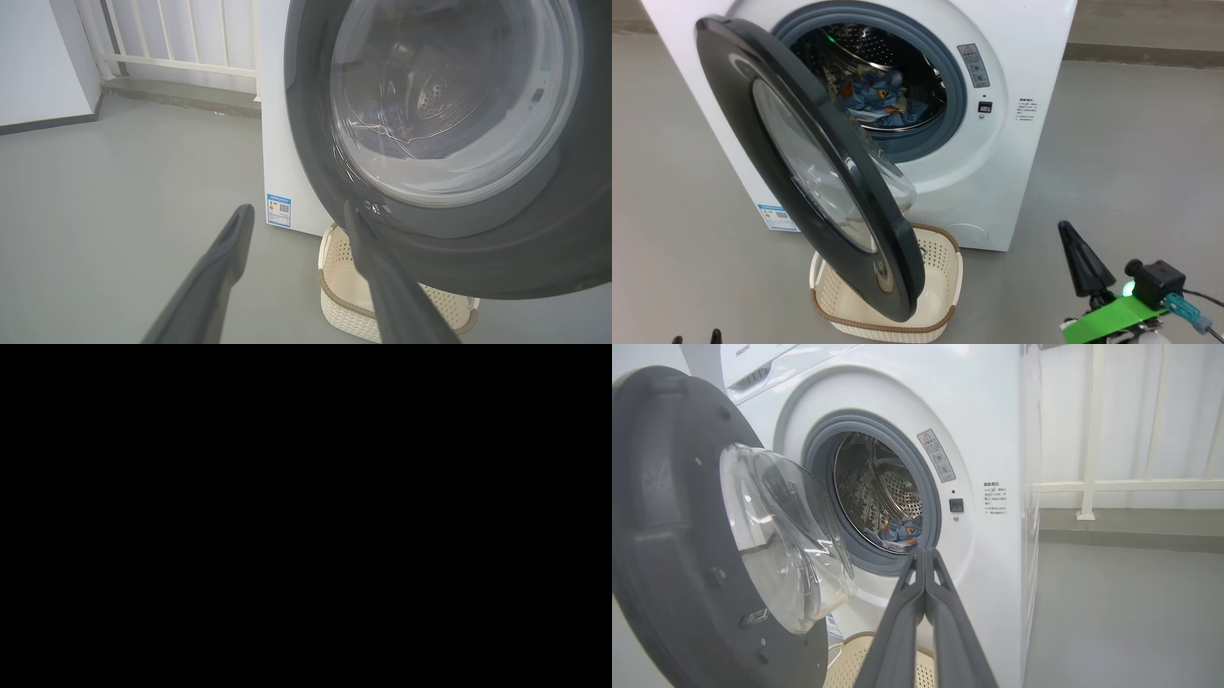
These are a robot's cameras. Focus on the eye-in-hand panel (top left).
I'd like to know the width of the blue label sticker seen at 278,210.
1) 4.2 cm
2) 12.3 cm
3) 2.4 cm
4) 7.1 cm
4
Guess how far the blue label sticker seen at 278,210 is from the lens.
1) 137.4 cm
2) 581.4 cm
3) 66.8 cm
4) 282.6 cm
3
